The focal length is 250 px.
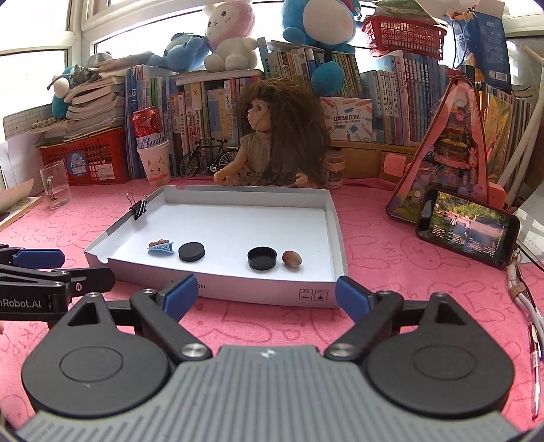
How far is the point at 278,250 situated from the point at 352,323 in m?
0.139

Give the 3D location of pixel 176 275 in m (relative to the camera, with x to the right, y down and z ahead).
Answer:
(-0.091, 0.058, 0.233)

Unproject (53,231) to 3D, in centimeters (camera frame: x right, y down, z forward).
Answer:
(-41.6, 2.9, 35.7)

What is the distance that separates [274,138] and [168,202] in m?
0.230

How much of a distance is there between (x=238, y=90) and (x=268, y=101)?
163 millimetres

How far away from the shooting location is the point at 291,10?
1.458 ft

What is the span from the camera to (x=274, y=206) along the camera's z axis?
432 millimetres

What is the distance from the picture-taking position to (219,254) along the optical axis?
1.030 feet

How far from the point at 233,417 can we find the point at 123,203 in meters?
0.529

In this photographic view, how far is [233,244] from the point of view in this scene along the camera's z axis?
33.3 cm

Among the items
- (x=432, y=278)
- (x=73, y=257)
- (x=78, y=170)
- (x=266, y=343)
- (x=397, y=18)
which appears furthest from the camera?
(x=78, y=170)

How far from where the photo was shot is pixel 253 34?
536 mm

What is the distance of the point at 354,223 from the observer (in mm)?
384

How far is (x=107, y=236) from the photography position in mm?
295

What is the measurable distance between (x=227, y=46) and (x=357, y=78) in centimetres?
32.8

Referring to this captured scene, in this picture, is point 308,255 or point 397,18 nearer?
point 308,255

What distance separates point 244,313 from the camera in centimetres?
22.7

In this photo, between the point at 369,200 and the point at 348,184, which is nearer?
the point at 369,200

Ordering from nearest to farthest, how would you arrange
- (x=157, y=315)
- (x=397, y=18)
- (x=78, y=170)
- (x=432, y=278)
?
(x=157, y=315) → (x=432, y=278) → (x=397, y=18) → (x=78, y=170)

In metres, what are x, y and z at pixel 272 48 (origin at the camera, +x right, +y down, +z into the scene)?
(0.009, -0.399, 0.510)

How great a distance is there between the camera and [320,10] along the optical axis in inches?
17.13

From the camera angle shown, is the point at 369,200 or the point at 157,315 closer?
the point at 157,315

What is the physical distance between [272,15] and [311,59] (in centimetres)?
20.9
